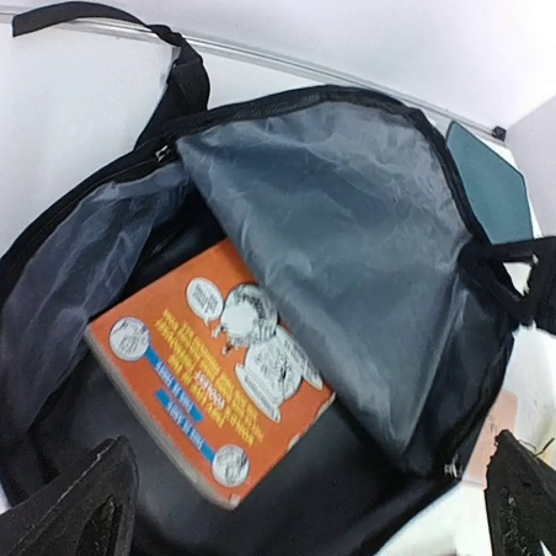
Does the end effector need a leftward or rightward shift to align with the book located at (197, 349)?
Left.

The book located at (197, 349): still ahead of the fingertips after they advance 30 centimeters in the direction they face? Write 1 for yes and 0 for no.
0

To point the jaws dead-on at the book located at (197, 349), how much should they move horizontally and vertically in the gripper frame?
Left: 8.1 centimeters, down: 4.7 centimeters.

